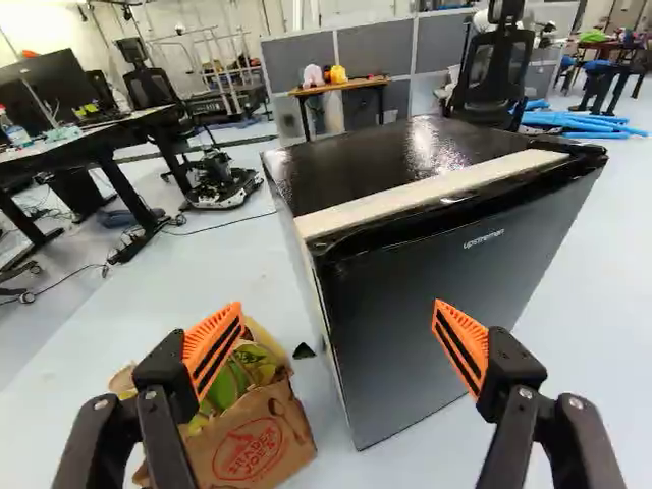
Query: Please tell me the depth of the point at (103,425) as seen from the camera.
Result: Around 0.092m
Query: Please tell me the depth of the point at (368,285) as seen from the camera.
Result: Around 0.299m
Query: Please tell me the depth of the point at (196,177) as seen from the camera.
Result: Around 2.419m
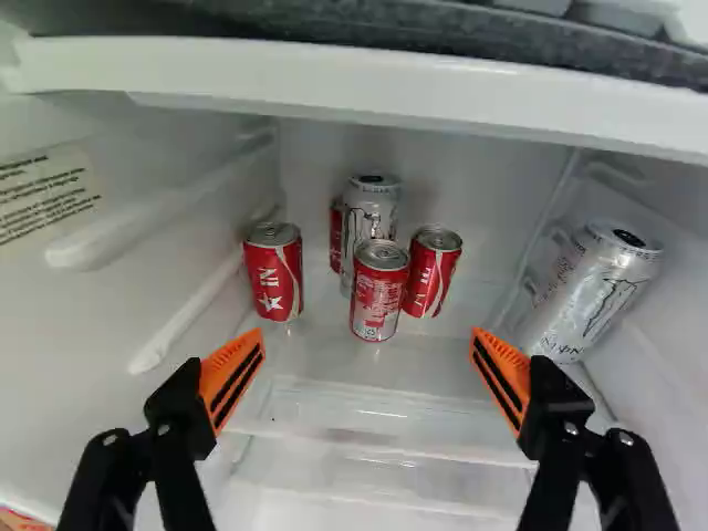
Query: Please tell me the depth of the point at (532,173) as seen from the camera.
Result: Around 0.339m
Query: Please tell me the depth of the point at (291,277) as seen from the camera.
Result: Around 0.280m
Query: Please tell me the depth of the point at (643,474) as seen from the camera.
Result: Around 0.086m
